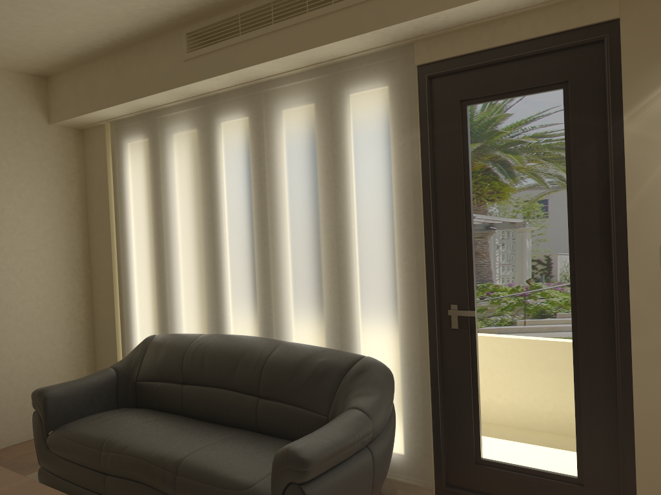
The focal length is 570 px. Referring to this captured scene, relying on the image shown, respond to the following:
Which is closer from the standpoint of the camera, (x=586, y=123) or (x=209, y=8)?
(x=586, y=123)

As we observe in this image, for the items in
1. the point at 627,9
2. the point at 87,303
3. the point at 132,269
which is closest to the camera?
the point at 627,9

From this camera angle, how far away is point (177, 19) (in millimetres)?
3719

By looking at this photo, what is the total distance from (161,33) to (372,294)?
233 cm

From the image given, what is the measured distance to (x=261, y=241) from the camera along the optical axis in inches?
152

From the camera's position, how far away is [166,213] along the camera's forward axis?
4.44 metres

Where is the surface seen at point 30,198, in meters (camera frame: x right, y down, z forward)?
(-2.47, -0.40, 4.71)

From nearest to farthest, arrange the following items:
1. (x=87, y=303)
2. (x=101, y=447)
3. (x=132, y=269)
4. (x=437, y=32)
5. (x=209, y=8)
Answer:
1. (x=437, y=32)
2. (x=101, y=447)
3. (x=209, y=8)
4. (x=132, y=269)
5. (x=87, y=303)

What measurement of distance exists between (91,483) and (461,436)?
2.15 m

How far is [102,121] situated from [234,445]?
3102mm

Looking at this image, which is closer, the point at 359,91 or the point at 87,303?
the point at 359,91

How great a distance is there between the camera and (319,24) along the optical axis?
10.4 feet

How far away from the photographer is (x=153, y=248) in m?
4.55

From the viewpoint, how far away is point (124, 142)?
471cm

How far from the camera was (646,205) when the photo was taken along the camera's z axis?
8.31 ft

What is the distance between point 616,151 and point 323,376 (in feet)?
6.06

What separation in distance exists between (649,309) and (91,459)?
120 inches

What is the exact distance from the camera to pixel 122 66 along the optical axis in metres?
4.22

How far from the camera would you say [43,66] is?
179 inches

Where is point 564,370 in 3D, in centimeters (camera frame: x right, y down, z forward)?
(115, 61, 282)

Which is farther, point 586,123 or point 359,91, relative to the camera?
point 359,91

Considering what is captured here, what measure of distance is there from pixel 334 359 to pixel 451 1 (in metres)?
1.94

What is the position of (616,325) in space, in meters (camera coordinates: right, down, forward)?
(1.31, 0.36, 2.62)
